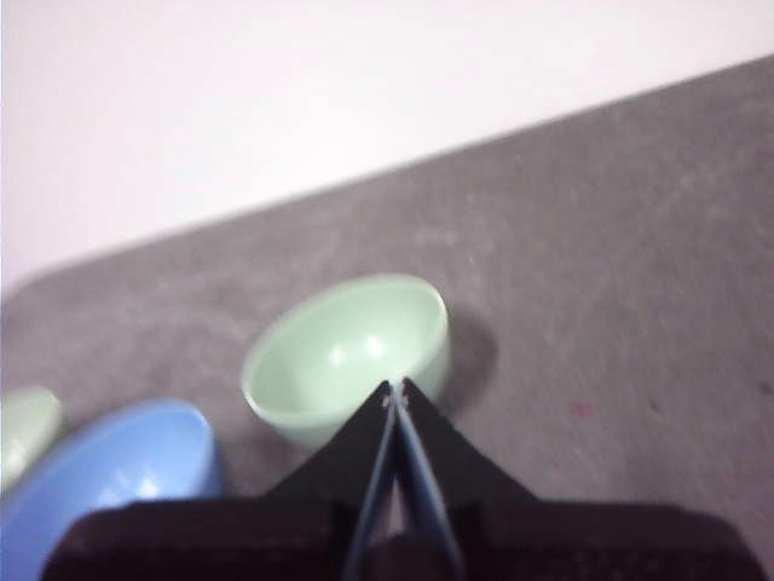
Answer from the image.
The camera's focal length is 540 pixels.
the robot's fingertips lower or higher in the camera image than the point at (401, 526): higher
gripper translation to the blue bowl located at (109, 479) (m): 0.19 to the left, 0.17 down and 0.17 forward
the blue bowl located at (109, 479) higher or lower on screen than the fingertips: lower
